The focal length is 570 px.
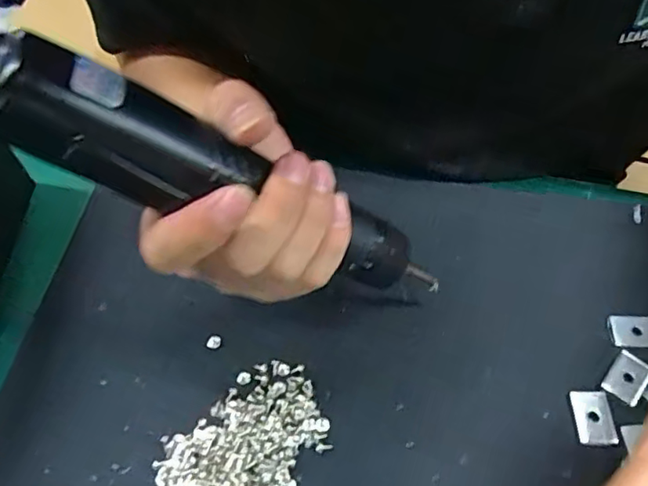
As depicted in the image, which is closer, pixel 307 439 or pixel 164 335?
pixel 307 439

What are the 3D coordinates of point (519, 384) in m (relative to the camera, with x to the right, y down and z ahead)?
(0.115, 0.083, 0.333)

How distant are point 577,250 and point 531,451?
0.142 metres

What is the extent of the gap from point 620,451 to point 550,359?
6.0 cm

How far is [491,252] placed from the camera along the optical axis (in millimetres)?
381

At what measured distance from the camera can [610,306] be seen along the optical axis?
1.171 ft

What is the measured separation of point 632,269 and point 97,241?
35.7 centimetres

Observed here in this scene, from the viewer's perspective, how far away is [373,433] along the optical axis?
0.319 metres

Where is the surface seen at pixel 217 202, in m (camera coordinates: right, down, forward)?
(-0.037, -0.014, 0.198)

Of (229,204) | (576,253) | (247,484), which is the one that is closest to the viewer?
(229,204)

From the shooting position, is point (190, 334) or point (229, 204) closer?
point (229, 204)

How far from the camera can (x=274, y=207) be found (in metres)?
0.218

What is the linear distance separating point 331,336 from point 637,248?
21.7cm

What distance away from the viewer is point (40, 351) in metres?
0.347

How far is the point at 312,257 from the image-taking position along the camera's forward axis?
239 mm

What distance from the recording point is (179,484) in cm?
30.2

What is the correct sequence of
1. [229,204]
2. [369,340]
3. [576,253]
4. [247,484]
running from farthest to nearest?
[576,253] > [369,340] > [247,484] > [229,204]

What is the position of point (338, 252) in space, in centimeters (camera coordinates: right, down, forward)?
(0.6, 0.4, 24.7)

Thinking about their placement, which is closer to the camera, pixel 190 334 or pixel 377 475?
pixel 377 475

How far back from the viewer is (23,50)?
0.174 m

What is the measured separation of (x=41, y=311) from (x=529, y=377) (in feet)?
0.993

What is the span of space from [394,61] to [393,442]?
220mm

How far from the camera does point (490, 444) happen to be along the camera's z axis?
31.7cm
